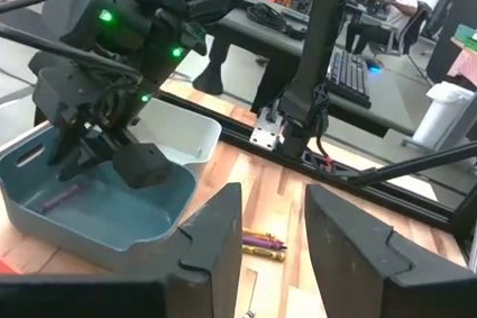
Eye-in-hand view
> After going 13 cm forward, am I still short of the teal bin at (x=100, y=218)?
yes
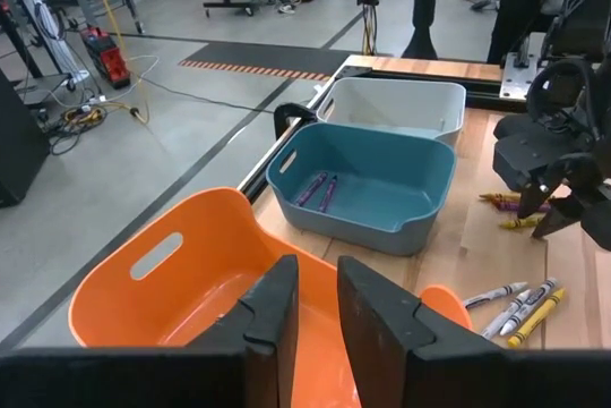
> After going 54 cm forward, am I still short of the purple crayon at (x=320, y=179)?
no
